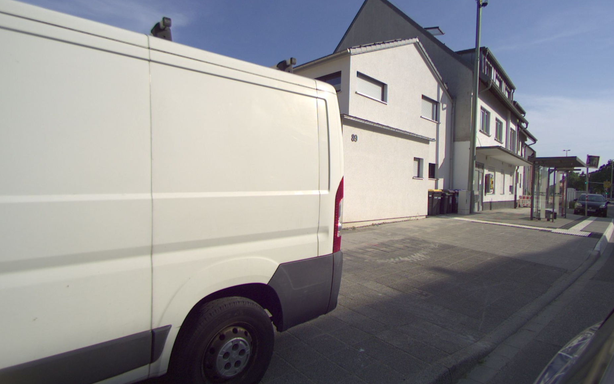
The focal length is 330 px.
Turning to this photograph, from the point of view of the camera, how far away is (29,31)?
1411 mm

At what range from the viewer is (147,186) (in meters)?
1.74

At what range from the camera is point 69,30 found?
149 centimetres

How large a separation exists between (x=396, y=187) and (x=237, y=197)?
10.3 m

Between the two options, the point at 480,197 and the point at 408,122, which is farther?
the point at 480,197

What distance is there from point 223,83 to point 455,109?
55.9ft

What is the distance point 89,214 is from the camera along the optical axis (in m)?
1.53

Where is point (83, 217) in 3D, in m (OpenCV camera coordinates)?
(-1.04, 0.11, 1.53)

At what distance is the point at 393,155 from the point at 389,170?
53 cm

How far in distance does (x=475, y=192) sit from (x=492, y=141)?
5.26 meters

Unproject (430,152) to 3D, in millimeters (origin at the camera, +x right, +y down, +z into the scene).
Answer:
(5585, -1707, 14996)

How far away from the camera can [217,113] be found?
200 centimetres

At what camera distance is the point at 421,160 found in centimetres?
1319

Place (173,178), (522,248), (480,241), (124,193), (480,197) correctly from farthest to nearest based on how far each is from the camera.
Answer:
1. (480,197)
2. (480,241)
3. (522,248)
4. (173,178)
5. (124,193)

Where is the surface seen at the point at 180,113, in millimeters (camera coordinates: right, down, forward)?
(-708, -422, 1833)

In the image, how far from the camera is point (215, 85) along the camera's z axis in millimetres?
1980

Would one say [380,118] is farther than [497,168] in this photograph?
No

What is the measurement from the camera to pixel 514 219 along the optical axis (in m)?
13.1

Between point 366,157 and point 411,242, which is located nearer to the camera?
point 411,242

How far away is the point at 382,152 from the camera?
10.9 m

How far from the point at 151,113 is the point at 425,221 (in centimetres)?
1099

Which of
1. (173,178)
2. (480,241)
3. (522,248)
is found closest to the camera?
(173,178)

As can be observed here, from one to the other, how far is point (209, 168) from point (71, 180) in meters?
0.66
